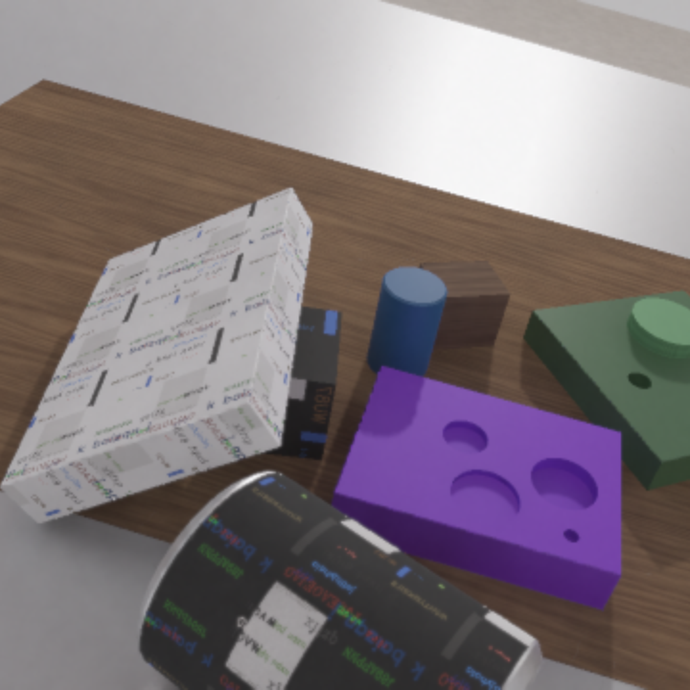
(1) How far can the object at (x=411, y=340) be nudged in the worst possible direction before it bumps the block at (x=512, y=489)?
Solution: 1.7 cm
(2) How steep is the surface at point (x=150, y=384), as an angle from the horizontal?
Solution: 34°
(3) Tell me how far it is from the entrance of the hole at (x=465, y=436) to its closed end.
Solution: 0.4 cm
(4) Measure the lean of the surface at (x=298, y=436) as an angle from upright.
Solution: 0°
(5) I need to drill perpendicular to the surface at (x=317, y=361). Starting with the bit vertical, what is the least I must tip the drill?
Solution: 0°
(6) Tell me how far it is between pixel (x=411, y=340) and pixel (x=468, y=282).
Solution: 5.8 cm
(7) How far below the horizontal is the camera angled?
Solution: 38°
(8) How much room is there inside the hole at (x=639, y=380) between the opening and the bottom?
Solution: 0.7 cm
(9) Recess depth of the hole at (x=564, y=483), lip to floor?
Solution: 0.7 cm
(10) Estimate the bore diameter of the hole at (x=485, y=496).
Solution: 3.0 cm
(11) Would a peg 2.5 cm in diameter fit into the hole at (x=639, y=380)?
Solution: no
